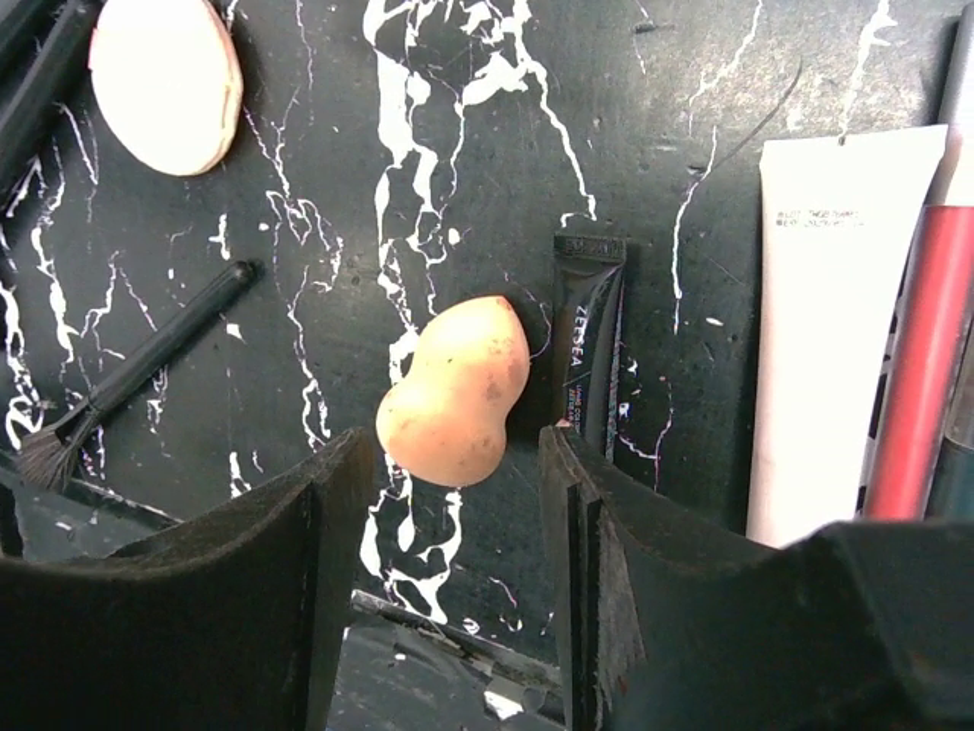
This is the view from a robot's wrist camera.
Question: How far is the thin brush at (49, 453) laterally from where the fingertips are? Roughly is fine. Use a full sentence.
Answer: The side-to-side move that centers the gripper on the thin brush at (49, 453) is 193 mm left.

Question: How far does the TCP still need to travel forward to reach the level of the thin brush at (49, 453)? Roughly is fine. Use a full sentence.
Answer: Along the tool axis, the thin brush at (49, 453) sits beyond the tool tip by 66 mm.

